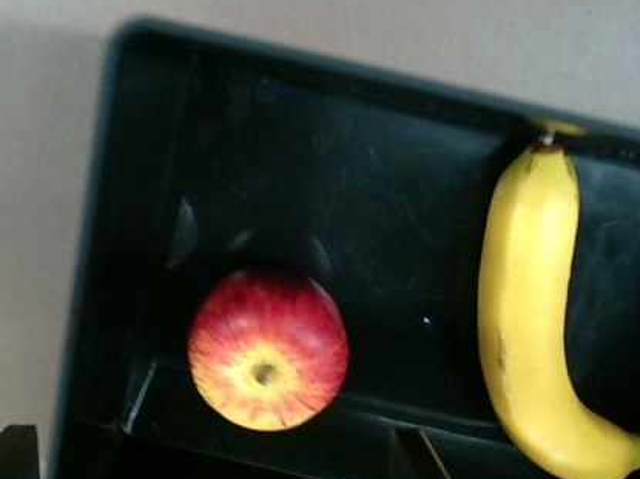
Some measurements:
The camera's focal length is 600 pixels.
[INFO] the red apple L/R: right
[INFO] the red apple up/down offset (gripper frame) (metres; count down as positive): -0.004
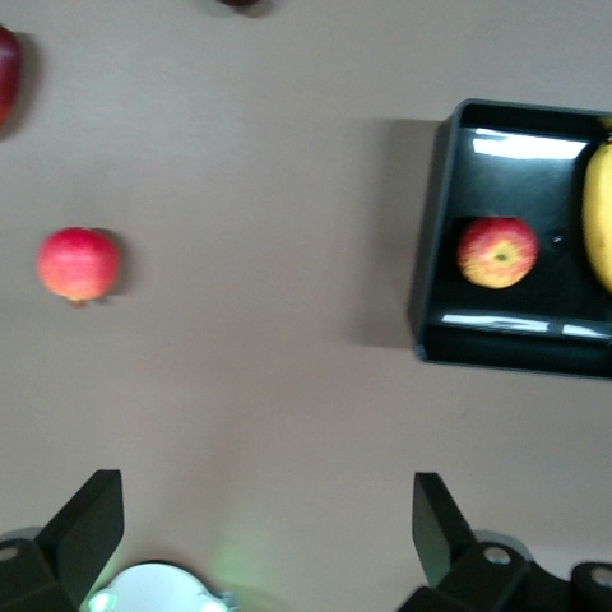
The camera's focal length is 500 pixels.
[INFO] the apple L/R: right
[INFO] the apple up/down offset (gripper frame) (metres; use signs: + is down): -0.090
